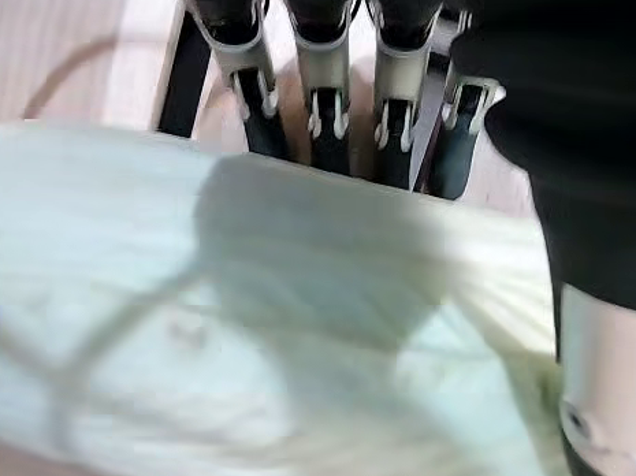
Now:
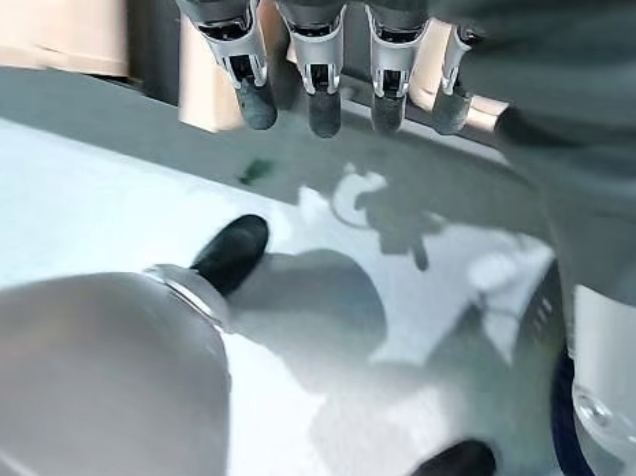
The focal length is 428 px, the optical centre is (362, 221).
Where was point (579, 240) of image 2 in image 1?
on the gripper
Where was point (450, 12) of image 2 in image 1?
on the gripper
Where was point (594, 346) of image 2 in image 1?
on the gripper
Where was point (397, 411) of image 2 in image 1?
out of view
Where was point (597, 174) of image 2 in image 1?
on the gripper
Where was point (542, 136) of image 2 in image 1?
on the gripper
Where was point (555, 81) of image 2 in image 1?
on the gripper
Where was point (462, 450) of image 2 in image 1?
out of view
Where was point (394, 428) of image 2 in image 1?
out of view
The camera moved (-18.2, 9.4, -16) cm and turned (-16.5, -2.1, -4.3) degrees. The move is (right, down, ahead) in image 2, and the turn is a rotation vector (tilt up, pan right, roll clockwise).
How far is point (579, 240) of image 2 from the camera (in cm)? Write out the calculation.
Same point in image 1: it moves with the camera, so can't triangulate
Depth by eye ≈ 7.3 cm
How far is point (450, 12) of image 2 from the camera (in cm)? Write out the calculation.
Same point in image 1: it moves with the camera, so can't triangulate
Depth by eye ≈ 6.6 cm
